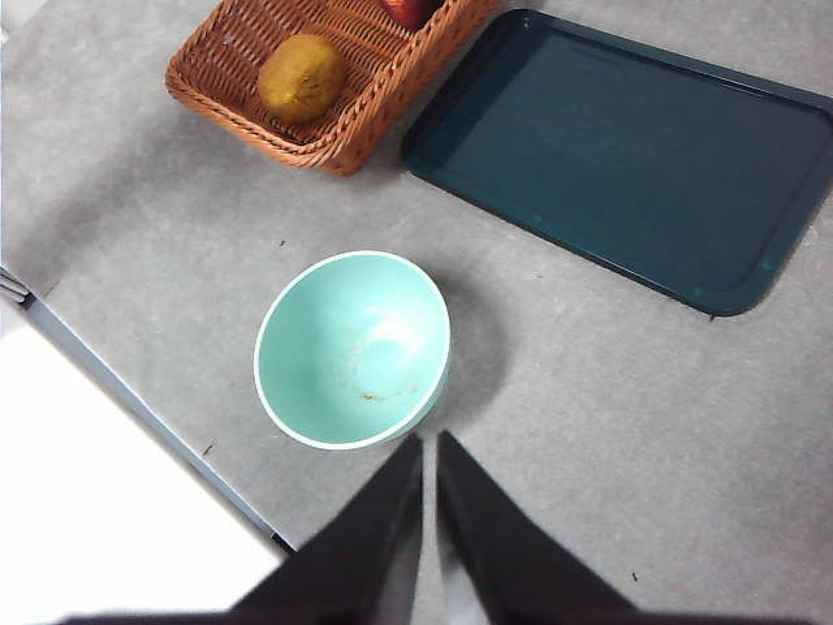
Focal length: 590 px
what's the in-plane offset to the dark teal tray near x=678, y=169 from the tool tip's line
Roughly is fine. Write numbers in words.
right sixteen centimetres, up two centimetres
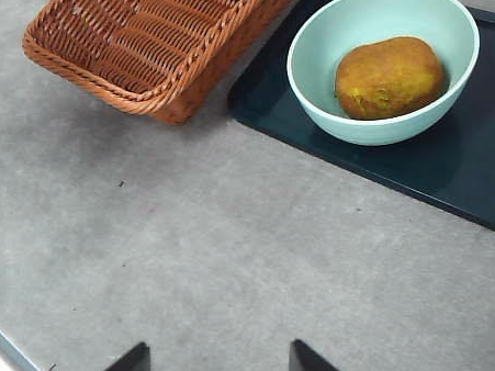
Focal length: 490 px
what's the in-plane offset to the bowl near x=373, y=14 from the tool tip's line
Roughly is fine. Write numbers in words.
right eleven centimetres, up nine centimetres
